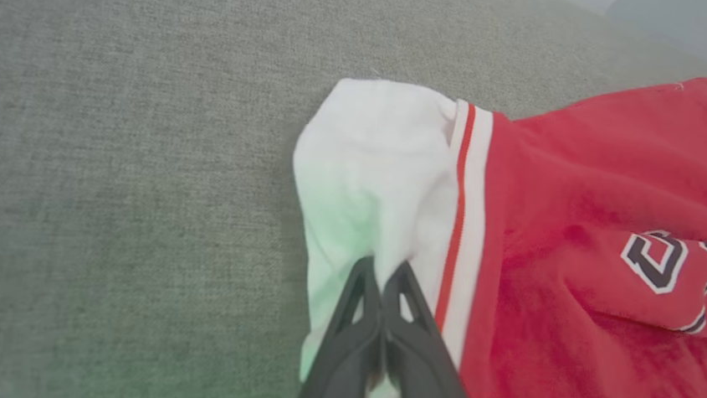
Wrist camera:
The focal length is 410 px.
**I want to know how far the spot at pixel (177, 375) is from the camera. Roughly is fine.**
4in

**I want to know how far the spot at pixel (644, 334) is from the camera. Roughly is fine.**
6in

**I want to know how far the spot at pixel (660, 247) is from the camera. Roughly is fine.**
6in

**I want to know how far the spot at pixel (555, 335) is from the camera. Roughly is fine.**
5in

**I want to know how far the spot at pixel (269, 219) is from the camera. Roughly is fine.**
5in

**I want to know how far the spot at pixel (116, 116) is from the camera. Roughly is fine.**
5in

